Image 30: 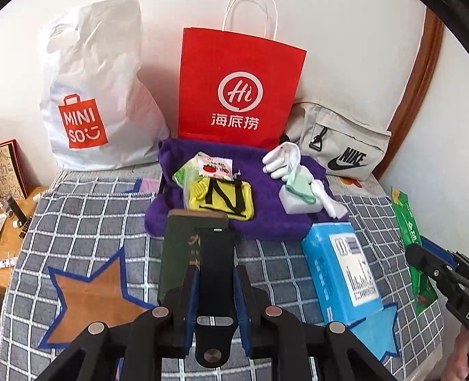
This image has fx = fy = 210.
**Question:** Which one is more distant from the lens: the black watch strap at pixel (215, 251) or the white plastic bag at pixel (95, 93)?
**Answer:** That's the white plastic bag.

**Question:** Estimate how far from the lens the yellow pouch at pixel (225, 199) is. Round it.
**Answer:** That's 0.33 m.

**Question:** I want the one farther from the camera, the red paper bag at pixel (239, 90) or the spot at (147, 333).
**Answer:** That would be the red paper bag at pixel (239, 90).

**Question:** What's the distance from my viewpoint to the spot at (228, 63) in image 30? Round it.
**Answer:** The spot at (228, 63) in image 30 sits about 0.33 m away.

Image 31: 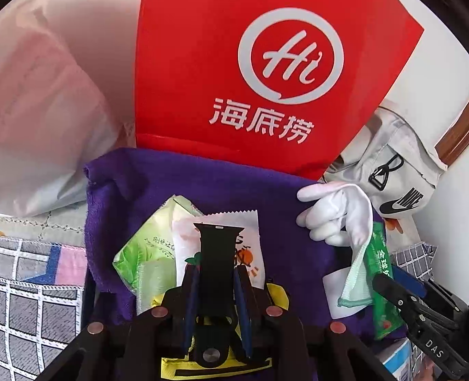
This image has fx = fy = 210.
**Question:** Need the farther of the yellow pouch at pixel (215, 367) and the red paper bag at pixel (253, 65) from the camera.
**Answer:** The red paper bag, by depth.

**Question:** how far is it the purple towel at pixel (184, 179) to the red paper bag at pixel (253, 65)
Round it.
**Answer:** About 0.12 m, straight-line.

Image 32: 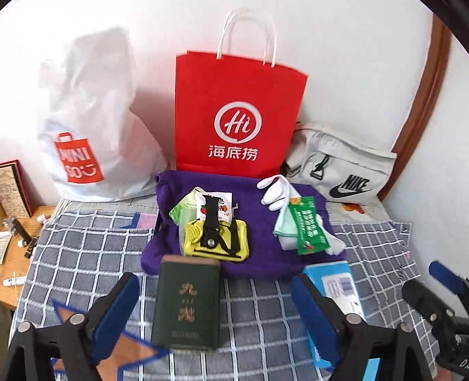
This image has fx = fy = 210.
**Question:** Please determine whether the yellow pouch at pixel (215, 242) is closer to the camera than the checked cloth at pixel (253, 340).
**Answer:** No

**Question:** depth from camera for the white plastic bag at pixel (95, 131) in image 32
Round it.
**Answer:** Approximately 0.25 m.

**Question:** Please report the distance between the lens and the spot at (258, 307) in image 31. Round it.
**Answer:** Looks like 0.08 m.

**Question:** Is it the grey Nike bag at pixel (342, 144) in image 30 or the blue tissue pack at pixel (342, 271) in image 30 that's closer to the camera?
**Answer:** the blue tissue pack

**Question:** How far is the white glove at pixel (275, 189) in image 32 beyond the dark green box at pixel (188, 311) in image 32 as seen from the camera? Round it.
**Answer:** Approximately 0.20 m.

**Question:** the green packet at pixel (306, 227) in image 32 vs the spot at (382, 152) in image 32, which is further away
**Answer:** the spot at (382, 152) in image 32

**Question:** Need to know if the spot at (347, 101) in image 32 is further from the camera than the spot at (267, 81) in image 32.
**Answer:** Yes

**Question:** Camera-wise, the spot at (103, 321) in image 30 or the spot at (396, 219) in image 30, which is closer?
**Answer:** Should be the spot at (103, 321) in image 30.

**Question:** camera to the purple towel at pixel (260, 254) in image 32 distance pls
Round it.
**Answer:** Close to 0.35 m.

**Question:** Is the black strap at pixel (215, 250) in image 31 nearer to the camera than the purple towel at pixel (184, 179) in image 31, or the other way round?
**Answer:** It's the black strap.

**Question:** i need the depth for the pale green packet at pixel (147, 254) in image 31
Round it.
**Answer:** Depth: 0.14 m.

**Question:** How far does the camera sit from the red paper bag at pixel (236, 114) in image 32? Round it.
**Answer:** 0.36 m.

